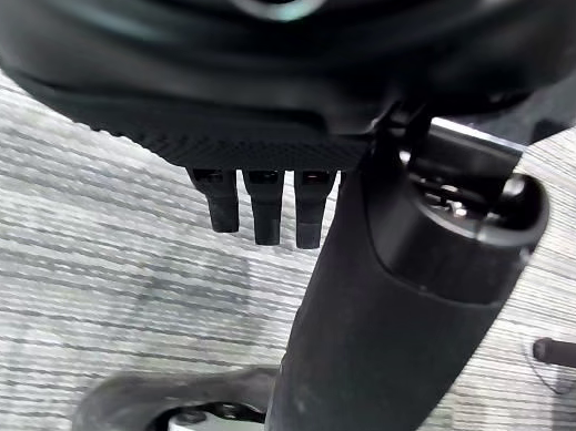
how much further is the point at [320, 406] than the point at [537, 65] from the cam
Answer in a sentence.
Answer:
The range offset of the point at [320, 406] beyond the point at [537, 65] is 2.4 cm.
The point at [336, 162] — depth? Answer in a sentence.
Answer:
The estimated depth of the point at [336, 162] from the camera is 7.8 cm.
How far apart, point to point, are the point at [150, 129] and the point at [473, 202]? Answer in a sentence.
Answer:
The point at [150, 129] and the point at [473, 202] sit about 5.8 cm from each other.
